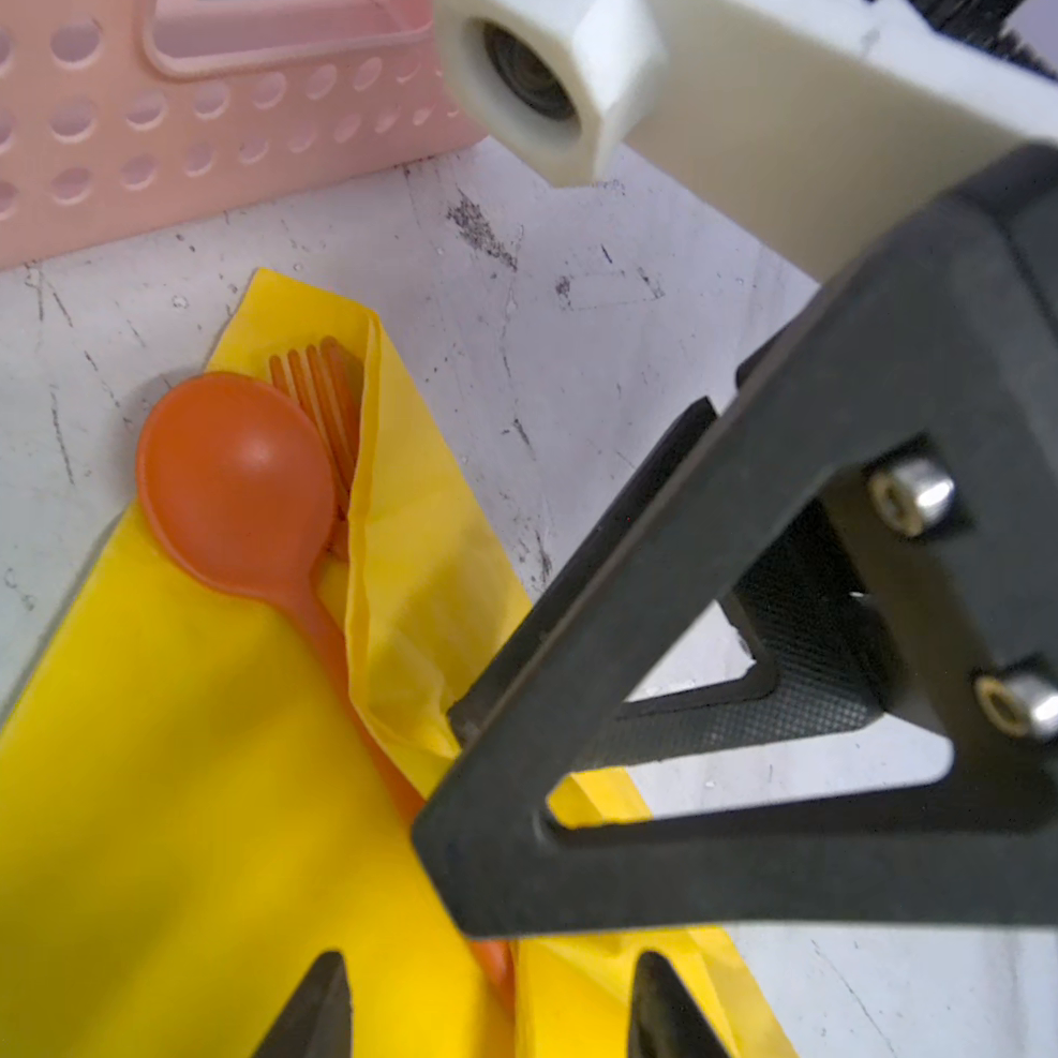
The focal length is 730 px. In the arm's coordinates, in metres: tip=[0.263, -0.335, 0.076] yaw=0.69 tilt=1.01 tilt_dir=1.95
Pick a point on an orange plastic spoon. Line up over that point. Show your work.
Orange plastic spoon: at (239, 483)
Spot straight below the gripper: (360, 994)
Offset right in the picture ≈ -0.038 m
Offset up in the picture ≈ 0.089 m
Picture right, in the arm's axes = (cos(yaw), sin(yaw)) = (cos(0.69), sin(0.69)) = (0.771, 0.637)
Picture up, in the arm's axes = (-sin(yaw), cos(yaw)) = (-0.637, 0.771)
Move = offset right · picture right + offset up · picture up = -0.038 · (0.771, 0.637) + 0.089 · (-0.637, 0.771) = (-0.086, 0.044) m
Target = tip + move = (0.263, -0.335) + (-0.086, 0.044) = (0.177, -0.291) m
Distance to move = √((-0.086)² + 0.044²) = 0.097 m
Already lined up (within 0.02 m)? 0.097 ≥ 0.02, so no
